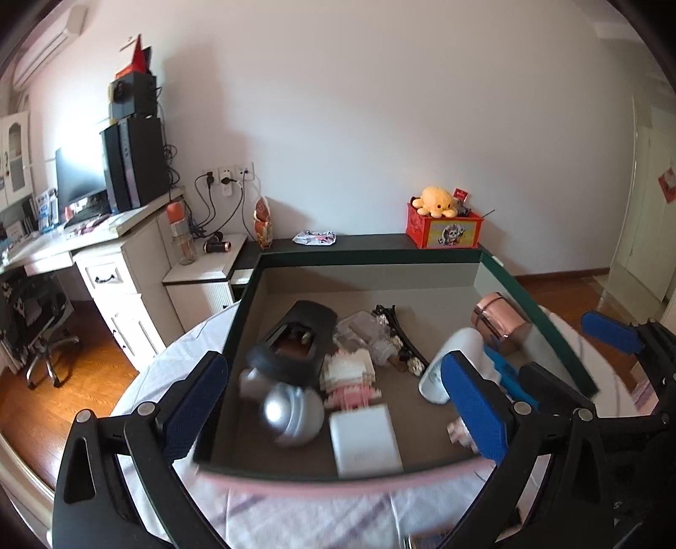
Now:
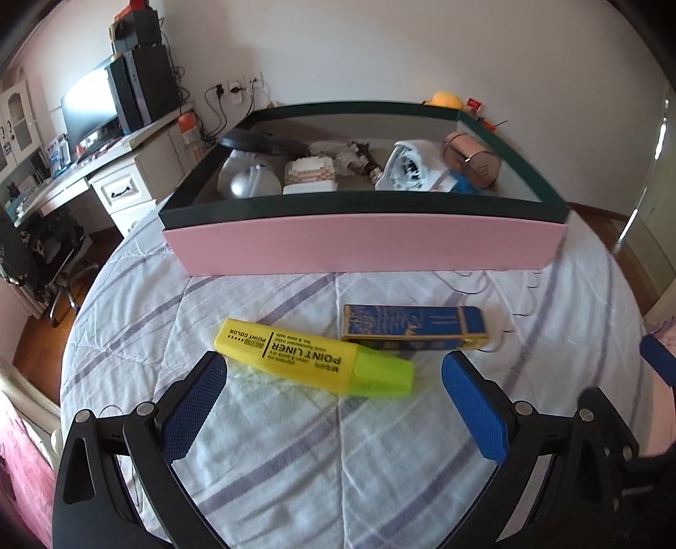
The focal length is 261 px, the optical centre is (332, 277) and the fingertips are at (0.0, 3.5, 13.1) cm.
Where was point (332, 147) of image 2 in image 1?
[360, 319]
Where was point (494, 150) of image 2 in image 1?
[527, 315]
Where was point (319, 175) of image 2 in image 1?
[361, 383]
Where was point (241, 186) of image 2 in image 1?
[280, 412]
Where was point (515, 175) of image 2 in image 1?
[546, 345]
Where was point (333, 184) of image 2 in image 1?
[386, 421]
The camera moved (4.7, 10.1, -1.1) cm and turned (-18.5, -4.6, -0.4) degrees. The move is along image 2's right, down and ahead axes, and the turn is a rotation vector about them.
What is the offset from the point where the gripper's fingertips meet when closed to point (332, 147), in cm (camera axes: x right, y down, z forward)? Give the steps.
Match in image 1: (360, 319)
Lens distortion: too large to triangulate
Estimated depth ≈ 23.5 cm
Right of the camera ≈ 0.0 cm
Down from the camera ≈ -12.9 cm
Offset = (right, down, depth) - fingertips = (0.0, -12.9, 23.5) - (0.0, 3.5, 13.1) = (0.0, -16.4, 10.4) cm
If I closed now, would that point be between the fingertips? no
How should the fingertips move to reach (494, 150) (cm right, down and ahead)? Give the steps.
Match in image 1: (527, 315)
Lens distortion: too large to triangulate
Estimated depth ≈ 20.5 cm
Right of the camera ≈ 16.7 cm
Down from the camera ≈ -13.1 cm
Offset = (right, down, depth) - fingertips = (16.7, -13.1, 20.5) - (0.0, 3.5, 13.1) = (16.7, -16.6, 7.4) cm
If I closed now, would that point be between the fingertips? no
